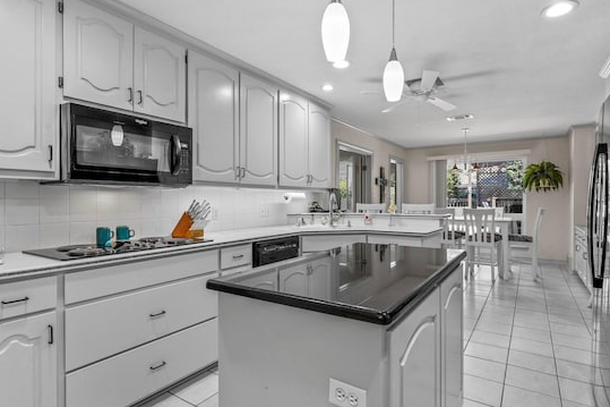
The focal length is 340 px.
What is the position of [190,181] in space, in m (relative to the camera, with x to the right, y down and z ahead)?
(-0.84, -0.16, 2.61)

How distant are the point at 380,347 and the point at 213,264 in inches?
69.1

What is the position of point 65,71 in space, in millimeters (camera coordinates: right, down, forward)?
(-1331, -734, 1974)

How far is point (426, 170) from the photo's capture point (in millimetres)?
7676

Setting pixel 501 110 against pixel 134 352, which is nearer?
pixel 134 352

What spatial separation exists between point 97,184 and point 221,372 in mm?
1444

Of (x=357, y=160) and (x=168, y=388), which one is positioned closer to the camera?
(x=168, y=388)

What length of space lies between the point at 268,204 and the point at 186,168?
1445 millimetres

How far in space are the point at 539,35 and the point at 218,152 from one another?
2623 millimetres

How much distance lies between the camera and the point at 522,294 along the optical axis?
413 centimetres

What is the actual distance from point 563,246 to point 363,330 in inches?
266

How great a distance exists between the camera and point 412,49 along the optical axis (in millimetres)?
2701

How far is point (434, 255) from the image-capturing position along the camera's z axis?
1726 mm

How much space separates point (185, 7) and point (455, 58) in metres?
2.17

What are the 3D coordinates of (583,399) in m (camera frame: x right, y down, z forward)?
(1.67, 1.17, 2.00)

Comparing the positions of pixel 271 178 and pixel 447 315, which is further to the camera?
pixel 271 178

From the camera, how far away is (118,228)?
238 centimetres

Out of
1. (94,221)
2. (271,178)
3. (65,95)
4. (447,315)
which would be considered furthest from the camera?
(271,178)

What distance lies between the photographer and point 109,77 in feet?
7.09

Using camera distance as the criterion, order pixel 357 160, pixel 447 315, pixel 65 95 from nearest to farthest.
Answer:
pixel 447 315 < pixel 65 95 < pixel 357 160

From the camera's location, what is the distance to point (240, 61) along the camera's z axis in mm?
3002

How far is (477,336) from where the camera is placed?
9.59 ft

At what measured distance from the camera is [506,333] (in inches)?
116
